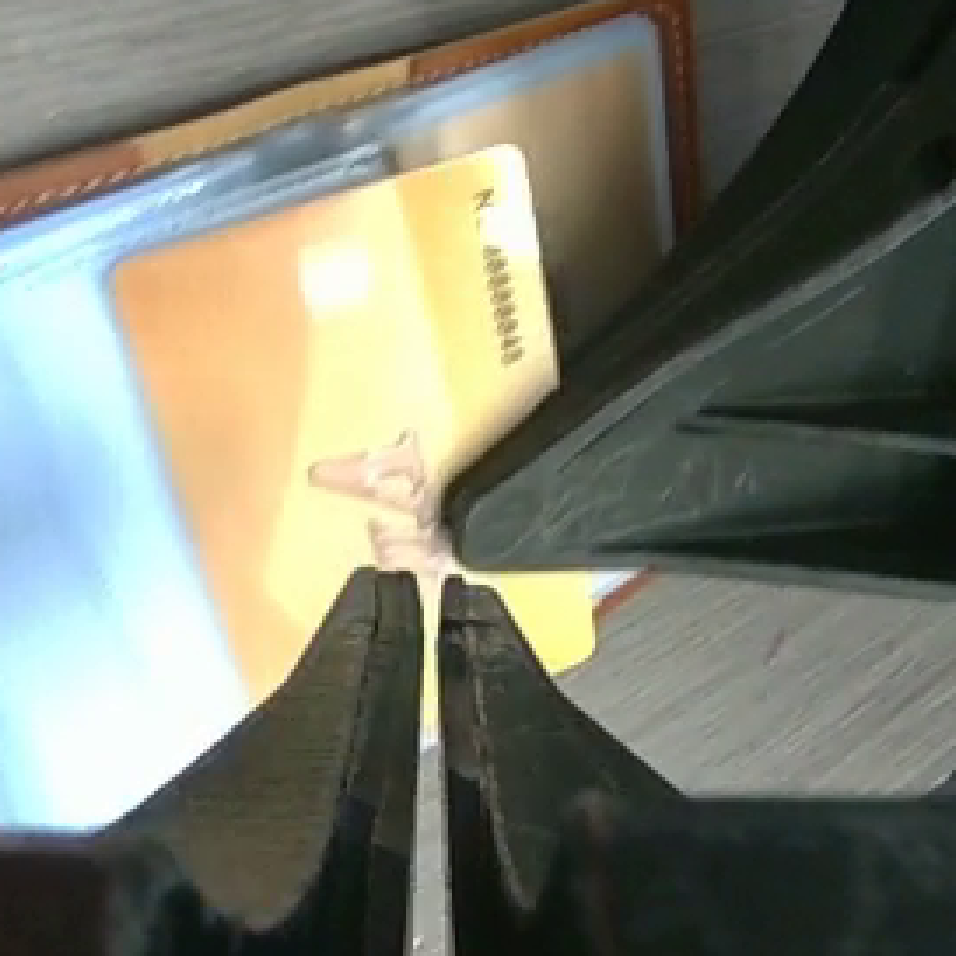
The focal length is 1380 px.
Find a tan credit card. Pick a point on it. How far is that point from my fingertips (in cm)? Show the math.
Where the fingertips would meet: pixel (424, 607), depth ~ 14.9 cm
Tan credit card: pixel (313, 379), depth ~ 18.0 cm
Forward = object depth - fingertip depth = 18.0 - 14.9 = 3.1 cm
Right of the fingertips ~ -1.5 cm
Down from the fingertips ~ -2.6 cm
Total distance = sqrt(forward**2 + right**2 + down**2) = sqrt(3.1**2 + (-1.5)**2 + (-2.6)**2) = 4.3 cm
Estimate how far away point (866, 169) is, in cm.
17.8
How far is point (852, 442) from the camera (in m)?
0.197
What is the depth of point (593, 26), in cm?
21.4
